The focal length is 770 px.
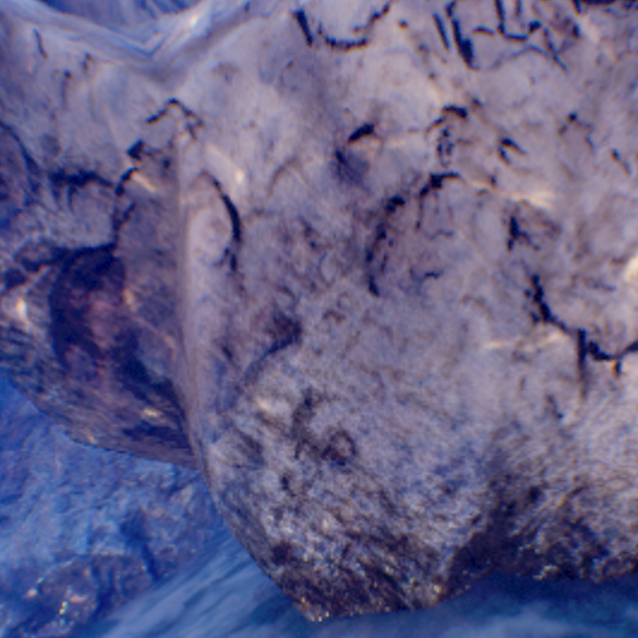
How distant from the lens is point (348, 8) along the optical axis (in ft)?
11.0

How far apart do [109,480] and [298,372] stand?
3.31 metres

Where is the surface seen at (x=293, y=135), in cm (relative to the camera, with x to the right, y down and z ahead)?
(-10, -73, 349)

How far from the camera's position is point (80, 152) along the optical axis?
4.02 m

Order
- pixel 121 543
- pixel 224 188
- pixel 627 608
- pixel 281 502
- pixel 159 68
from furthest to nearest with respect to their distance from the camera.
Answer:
pixel 121 543
pixel 159 68
pixel 224 188
pixel 281 502
pixel 627 608

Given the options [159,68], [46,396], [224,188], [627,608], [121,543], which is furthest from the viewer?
[121,543]

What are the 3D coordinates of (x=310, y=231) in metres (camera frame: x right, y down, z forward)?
(-0.03, -0.34, 3.44)

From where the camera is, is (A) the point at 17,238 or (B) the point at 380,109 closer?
(B) the point at 380,109

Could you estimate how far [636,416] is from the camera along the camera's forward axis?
9.82ft

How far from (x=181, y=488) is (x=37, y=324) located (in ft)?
7.01

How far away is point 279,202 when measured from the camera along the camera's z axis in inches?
138

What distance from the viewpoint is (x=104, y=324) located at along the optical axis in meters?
4.31

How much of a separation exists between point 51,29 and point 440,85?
6.74ft

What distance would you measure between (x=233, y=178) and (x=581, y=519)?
2.12 meters

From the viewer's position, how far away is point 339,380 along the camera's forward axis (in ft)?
10.9

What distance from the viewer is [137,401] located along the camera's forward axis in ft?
14.1

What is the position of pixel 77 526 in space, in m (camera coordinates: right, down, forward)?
(-1.86, 1.63, 5.74)

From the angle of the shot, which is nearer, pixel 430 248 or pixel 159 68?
pixel 430 248

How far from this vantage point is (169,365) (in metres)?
4.19

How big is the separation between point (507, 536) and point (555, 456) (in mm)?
412

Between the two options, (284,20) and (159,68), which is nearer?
(284,20)

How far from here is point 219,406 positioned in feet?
11.6

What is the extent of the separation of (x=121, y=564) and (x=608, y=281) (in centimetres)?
426
